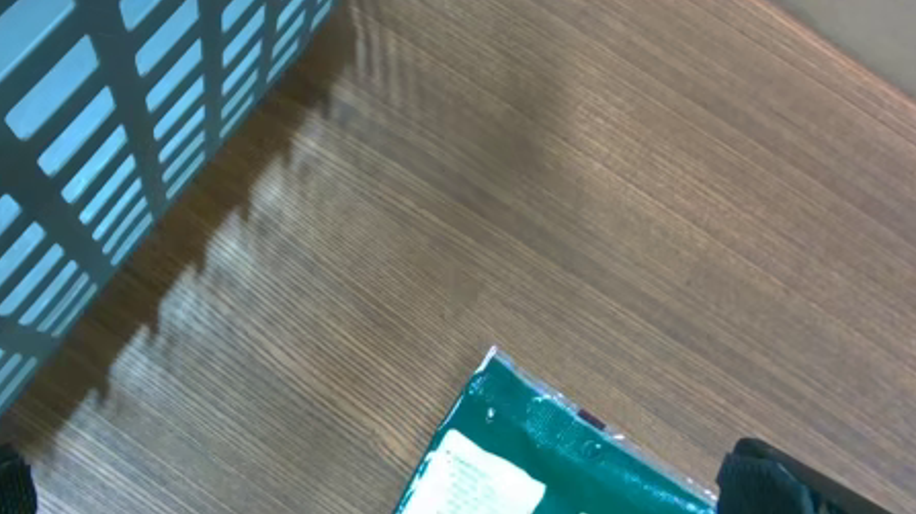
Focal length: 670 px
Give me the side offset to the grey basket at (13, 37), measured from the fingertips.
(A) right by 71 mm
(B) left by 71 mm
B
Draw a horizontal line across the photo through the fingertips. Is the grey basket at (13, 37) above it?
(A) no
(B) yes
B
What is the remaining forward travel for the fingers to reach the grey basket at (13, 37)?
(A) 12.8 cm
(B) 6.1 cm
B
